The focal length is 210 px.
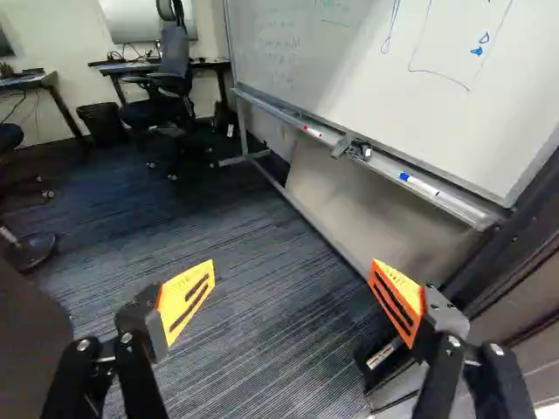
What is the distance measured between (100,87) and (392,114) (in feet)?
9.95

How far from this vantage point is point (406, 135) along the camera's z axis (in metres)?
0.63

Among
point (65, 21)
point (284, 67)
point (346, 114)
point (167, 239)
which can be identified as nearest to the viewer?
point (346, 114)

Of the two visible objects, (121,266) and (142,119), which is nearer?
(121,266)

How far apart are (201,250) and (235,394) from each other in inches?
29.94

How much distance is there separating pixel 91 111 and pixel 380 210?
2954 millimetres

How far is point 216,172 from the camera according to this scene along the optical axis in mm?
1957

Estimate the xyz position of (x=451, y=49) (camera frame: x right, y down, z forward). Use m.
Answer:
(0.382, -0.393, 0.469)

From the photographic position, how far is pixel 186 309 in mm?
145

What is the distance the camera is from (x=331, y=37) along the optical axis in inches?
29.06

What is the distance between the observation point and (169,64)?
162.7 centimetres

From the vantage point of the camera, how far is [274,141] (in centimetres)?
200.7

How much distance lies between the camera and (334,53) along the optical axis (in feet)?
2.47

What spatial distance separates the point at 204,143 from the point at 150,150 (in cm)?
60.1

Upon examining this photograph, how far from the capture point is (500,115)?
0.44m

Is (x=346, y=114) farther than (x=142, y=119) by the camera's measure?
No

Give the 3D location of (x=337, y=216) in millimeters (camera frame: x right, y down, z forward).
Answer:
(302, -5, 1246)

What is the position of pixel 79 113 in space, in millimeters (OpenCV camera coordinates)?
(-2159, -1094, 2107)

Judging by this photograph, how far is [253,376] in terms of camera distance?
0.81m

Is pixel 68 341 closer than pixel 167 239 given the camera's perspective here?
Yes

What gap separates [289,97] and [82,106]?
2.60 m

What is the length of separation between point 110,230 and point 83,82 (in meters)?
1.93

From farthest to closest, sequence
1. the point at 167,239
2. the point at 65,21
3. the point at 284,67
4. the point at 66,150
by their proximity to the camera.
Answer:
1. the point at 66,150
2. the point at 65,21
3. the point at 167,239
4. the point at 284,67
